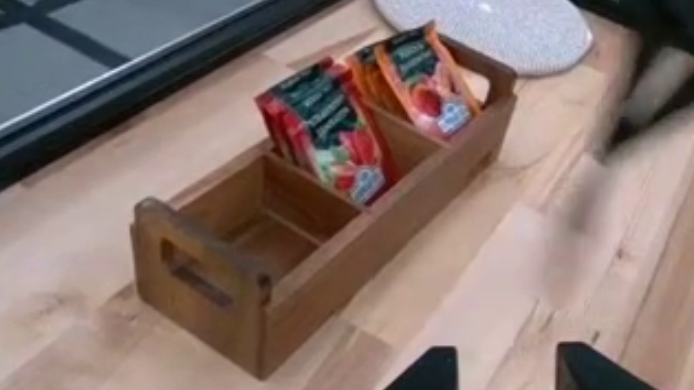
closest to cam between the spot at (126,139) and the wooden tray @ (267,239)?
the wooden tray @ (267,239)

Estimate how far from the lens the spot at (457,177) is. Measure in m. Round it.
~0.43 metres

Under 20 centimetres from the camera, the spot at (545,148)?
no

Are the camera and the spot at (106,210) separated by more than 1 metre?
no

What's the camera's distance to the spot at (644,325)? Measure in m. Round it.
~0.38 metres

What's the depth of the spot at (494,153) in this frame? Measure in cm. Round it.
~47 centimetres

